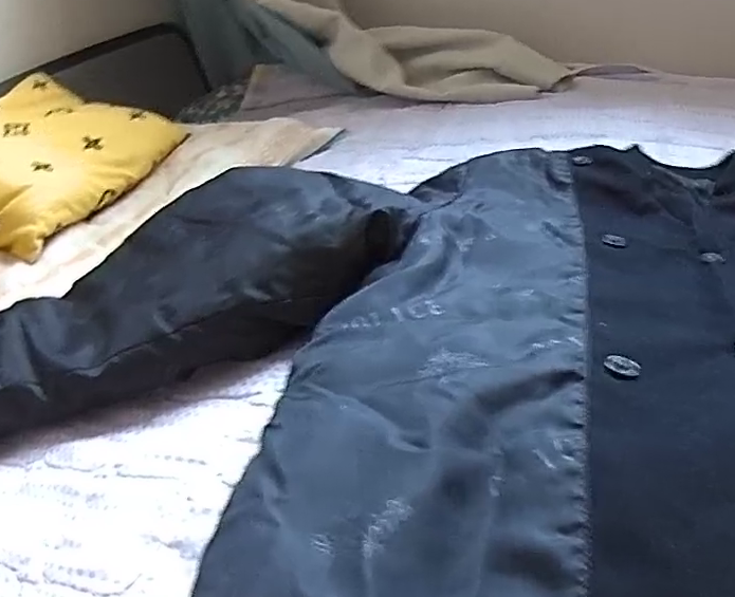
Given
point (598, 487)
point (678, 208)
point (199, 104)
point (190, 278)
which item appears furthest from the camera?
point (199, 104)

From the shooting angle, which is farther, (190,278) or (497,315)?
(190,278)

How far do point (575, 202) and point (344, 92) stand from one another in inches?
26.02

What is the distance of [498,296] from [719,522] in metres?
0.184

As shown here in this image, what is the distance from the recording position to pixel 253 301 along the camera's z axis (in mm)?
380

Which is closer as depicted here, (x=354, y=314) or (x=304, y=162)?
(x=354, y=314)

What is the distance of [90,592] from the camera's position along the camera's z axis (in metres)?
0.250

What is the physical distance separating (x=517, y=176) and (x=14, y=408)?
0.413 m

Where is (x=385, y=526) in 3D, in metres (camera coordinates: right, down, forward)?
(0.005, 0.076, 0.209)

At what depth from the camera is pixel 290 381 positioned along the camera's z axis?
0.990 ft

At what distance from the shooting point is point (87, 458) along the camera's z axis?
1.140ft

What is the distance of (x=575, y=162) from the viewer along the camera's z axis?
1.802ft

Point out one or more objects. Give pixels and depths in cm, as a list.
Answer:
- yellow patterned pillow (19,167): 65.5 cm
- bed (8,568): 27.7 cm
- large dark navy coat (643,442): 23.2 cm

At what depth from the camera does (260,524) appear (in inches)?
8.31

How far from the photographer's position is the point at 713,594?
6.52 inches

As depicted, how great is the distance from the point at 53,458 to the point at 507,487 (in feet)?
0.914

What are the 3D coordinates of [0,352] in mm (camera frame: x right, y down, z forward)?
(-259, 18, 409)

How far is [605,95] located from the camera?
878 millimetres
